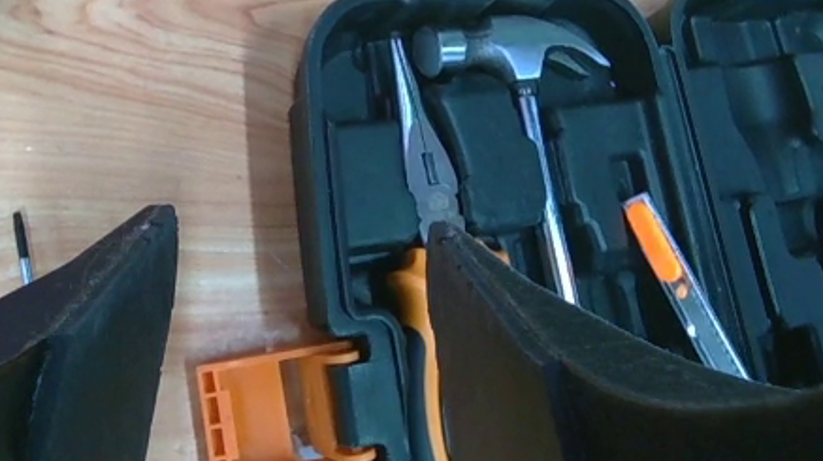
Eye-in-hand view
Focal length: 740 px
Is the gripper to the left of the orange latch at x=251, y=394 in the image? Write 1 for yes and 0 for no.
0

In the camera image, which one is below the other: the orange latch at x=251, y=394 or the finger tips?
In the camera image, the orange latch at x=251, y=394 is below the finger tips.

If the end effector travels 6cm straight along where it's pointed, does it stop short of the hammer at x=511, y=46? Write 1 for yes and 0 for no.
1

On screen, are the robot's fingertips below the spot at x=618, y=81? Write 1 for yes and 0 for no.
1.

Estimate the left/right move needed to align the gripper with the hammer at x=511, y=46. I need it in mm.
Something like 71mm to the right.

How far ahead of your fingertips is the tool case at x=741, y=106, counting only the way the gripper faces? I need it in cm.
Something like 13.1cm.

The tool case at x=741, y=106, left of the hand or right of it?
Right!

